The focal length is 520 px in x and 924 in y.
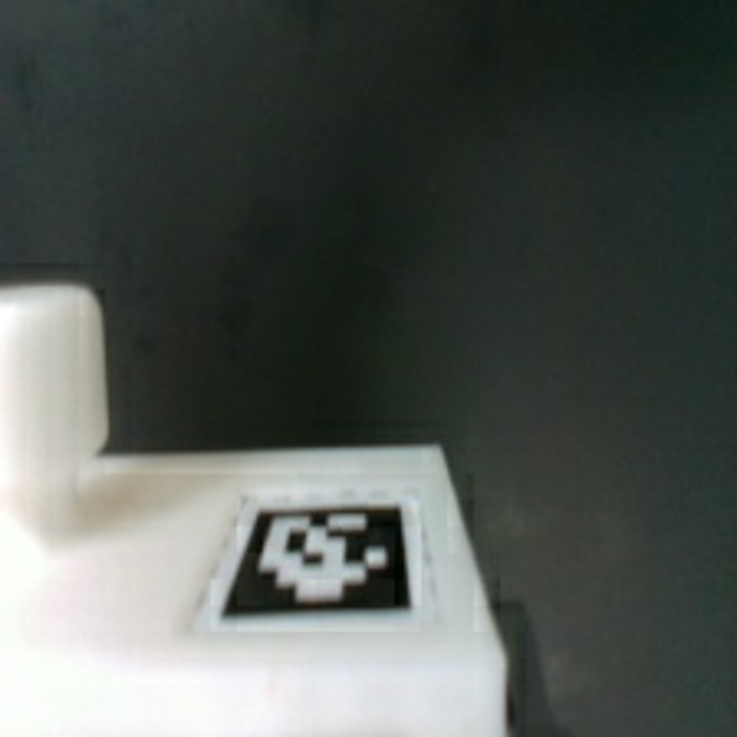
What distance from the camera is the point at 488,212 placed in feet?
0.399

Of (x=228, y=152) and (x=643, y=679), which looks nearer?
(x=228, y=152)

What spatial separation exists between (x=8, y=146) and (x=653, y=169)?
150 millimetres

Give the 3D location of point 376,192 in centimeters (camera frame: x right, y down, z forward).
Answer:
(0.1, -2.2, 12.1)

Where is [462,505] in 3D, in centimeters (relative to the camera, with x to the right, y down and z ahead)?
(2.3, 2.1, 13.4)

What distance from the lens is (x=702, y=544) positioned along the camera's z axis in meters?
0.134

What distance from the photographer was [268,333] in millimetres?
128

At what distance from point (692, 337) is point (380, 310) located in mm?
75

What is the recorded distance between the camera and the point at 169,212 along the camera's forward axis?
0.406 ft

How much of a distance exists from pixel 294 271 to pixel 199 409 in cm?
3.2

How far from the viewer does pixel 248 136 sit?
12.0 centimetres

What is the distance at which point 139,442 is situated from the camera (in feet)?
0.439

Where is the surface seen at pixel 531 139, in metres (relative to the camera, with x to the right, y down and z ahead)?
(0.036, -0.029, 0.119)

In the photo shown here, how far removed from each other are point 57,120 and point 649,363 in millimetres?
144

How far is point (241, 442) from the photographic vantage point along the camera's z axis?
0.436 ft

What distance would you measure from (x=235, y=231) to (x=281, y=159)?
15mm

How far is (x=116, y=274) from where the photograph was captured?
127mm

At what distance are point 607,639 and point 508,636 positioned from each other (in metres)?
0.026

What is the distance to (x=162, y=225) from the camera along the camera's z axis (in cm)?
12.4
